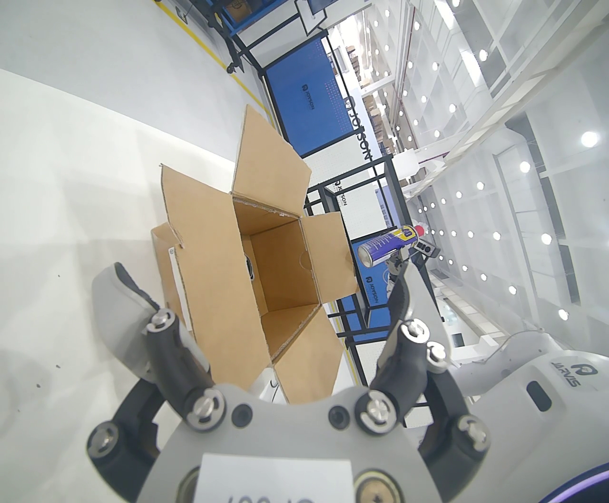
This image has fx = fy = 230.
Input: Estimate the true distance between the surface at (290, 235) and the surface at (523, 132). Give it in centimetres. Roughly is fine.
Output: Approximately 540cm.
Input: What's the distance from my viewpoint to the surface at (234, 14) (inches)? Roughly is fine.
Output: Around 83in.
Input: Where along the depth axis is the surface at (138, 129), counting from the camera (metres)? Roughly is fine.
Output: 0.39m.
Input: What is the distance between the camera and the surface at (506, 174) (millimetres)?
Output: 4143mm from the camera.
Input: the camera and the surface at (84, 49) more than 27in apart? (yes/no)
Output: yes
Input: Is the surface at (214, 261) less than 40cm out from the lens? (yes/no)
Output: yes
